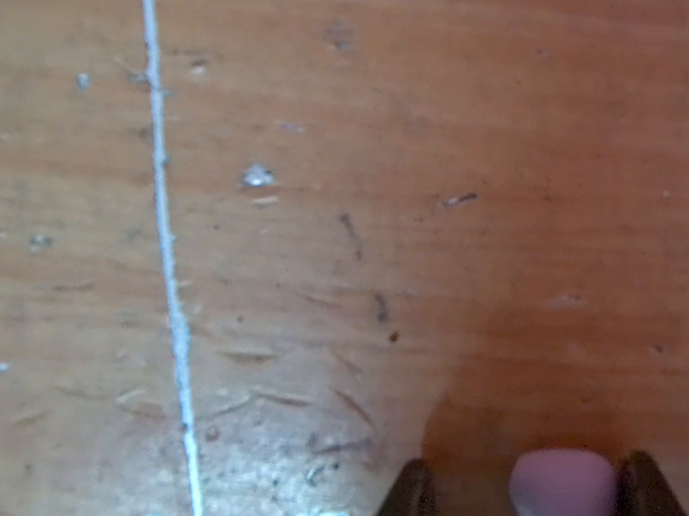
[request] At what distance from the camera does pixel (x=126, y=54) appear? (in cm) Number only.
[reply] 10
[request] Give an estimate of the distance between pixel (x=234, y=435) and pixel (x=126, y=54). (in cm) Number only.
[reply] 6
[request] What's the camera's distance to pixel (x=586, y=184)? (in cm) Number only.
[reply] 9
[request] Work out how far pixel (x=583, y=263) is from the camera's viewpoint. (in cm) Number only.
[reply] 9
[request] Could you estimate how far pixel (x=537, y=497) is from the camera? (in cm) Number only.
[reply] 10
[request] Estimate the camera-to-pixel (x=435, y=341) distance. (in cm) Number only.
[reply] 10
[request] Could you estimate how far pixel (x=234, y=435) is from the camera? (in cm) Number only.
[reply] 11
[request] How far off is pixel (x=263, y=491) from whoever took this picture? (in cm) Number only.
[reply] 11
